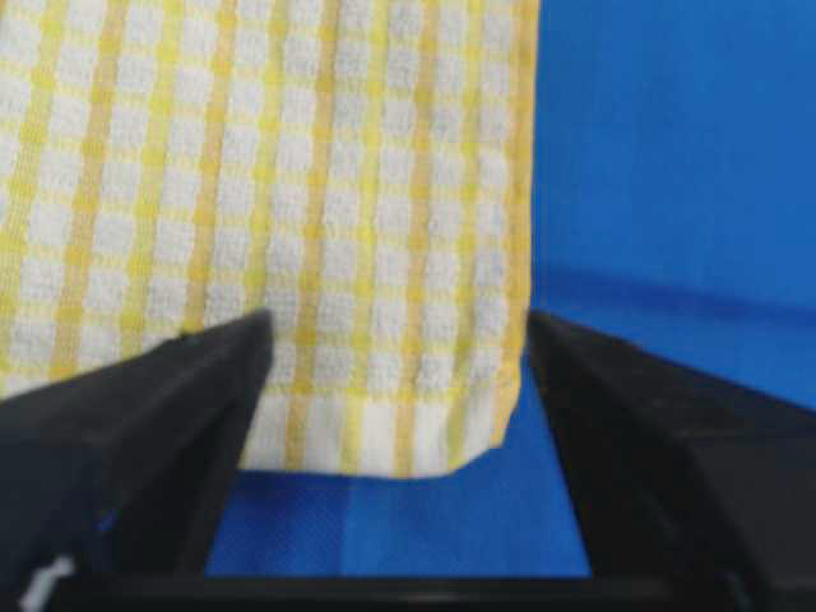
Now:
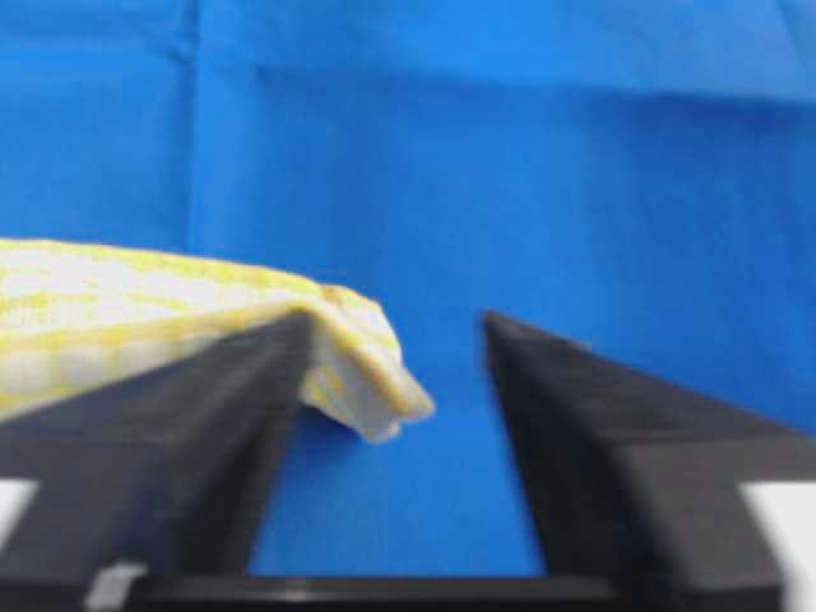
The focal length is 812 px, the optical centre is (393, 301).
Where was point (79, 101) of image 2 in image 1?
out of view
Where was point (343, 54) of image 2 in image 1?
out of view
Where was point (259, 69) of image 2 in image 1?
out of view
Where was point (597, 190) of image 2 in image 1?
out of view
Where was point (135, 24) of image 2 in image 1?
out of view
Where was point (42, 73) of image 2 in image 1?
out of view
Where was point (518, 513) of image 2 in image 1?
on the gripper
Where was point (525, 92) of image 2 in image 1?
out of view
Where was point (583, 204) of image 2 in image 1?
out of view
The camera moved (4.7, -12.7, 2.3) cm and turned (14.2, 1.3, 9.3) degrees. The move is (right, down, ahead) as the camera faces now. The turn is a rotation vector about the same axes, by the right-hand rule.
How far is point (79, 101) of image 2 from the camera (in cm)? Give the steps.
Match in image 1: out of view, so can't triangulate
Depth ≈ 28.2 cm
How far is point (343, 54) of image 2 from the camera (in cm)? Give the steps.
Match in image 1: out of view, so can't triangulate
Depth ≈ 31.7 cm
